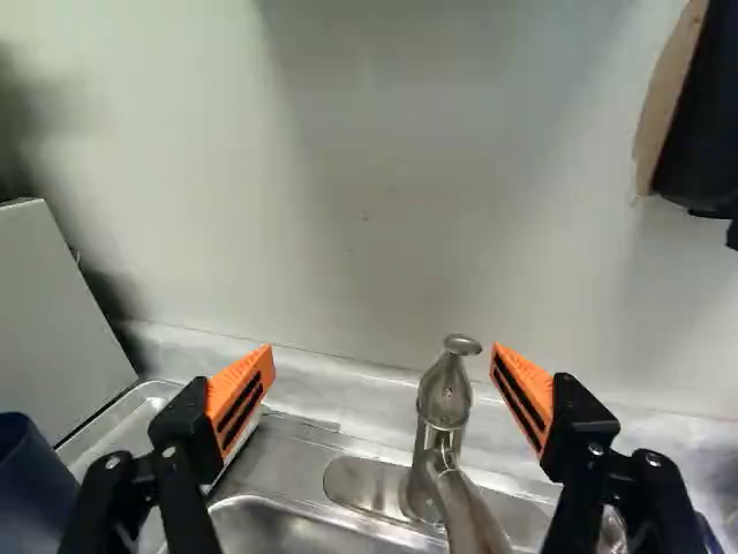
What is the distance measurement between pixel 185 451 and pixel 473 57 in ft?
1.001

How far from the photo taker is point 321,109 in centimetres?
25.6

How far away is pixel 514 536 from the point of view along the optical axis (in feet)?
0.928

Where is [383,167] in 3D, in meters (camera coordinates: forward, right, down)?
(0.267, 0.004, -0.118)

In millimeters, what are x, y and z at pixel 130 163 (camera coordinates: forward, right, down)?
(336, -310, -158)

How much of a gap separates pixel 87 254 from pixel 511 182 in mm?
624

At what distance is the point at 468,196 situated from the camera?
0.259m

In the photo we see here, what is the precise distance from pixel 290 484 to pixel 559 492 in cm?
32.5

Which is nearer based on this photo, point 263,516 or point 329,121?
point 329,121

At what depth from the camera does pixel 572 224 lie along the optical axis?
248mm

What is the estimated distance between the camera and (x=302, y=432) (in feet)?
1.288

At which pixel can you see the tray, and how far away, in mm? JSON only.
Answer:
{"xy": [148, 396], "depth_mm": 441}

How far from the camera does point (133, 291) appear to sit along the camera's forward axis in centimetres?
44.7

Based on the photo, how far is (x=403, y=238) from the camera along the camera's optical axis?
11.58 inches

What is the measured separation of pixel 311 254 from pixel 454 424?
235mm

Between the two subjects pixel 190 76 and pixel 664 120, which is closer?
pixel 664 120

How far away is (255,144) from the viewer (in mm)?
288

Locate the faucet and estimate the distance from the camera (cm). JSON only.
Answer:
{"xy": [444, 404], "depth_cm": 22.7}

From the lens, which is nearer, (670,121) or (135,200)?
(670,121)

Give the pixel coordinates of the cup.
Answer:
[32,491]
